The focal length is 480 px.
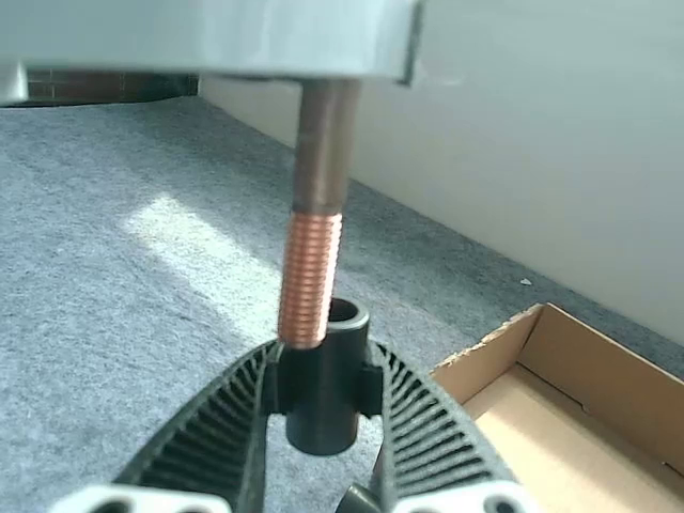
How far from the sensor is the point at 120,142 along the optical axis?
53.5 centimetres

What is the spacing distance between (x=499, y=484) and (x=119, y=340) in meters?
0.26

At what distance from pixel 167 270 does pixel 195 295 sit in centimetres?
3.6

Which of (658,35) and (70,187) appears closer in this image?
(658,35)

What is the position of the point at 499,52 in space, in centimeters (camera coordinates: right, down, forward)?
(13.2, -18.5, 43.8)

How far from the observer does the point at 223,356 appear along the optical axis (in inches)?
11.39

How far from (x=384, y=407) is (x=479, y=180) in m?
0.42

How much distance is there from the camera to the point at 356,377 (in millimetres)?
114

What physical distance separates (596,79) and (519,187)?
0.361ft

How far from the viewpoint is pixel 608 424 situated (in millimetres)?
299

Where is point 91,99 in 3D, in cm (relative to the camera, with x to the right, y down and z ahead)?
(-33.6, -20.2, 62.0)

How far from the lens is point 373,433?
262mm

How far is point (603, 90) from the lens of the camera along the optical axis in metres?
0.40

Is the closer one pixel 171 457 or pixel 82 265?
pixel 171 457

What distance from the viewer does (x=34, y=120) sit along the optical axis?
1.773 ft

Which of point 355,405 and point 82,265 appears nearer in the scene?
point 355,405

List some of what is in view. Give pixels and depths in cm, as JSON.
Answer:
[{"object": "sleeve", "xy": [323, 390], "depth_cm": 11.1}]

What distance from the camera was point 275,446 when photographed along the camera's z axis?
0.799 ft
